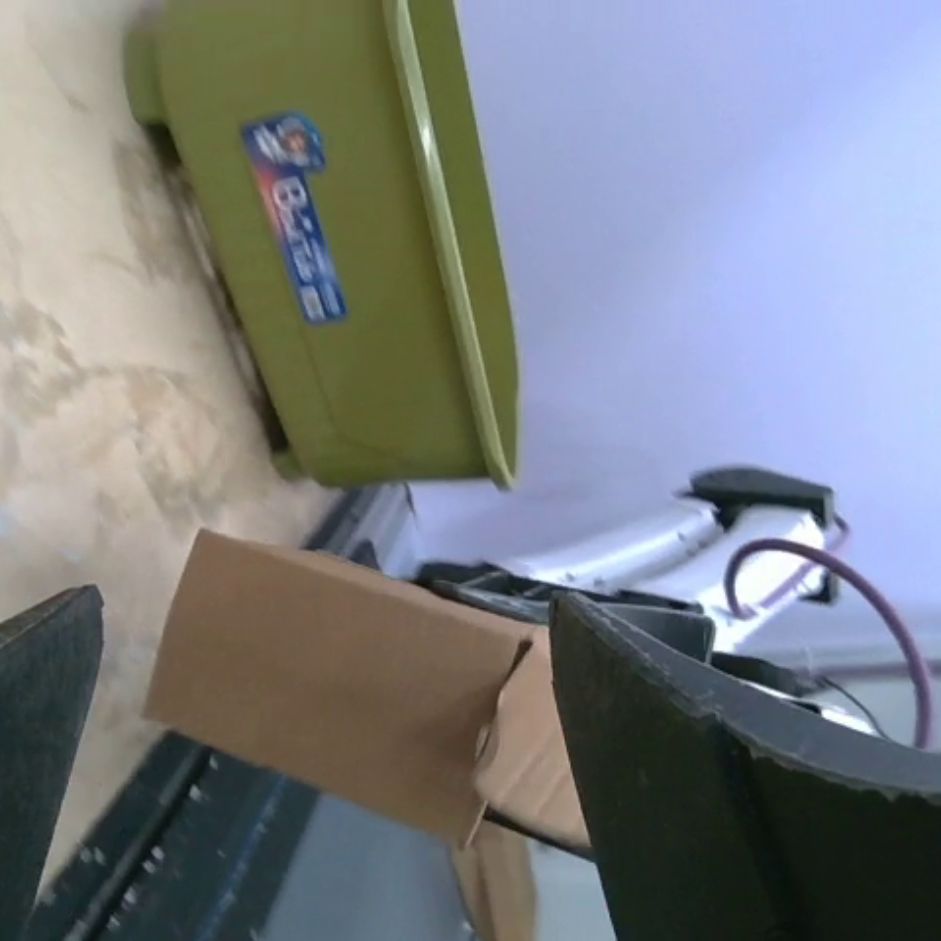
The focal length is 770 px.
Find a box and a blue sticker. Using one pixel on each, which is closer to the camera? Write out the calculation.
Box: at (318, 667), depth ≈ 21.4 cm
Blue sticker: at (283, 146), depth ≈ 41.1 cm
Compare the depths: 21.4 < 41.1
Answer: box
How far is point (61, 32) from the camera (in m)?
0.381
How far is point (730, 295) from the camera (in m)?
0.758
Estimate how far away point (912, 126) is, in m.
0.670
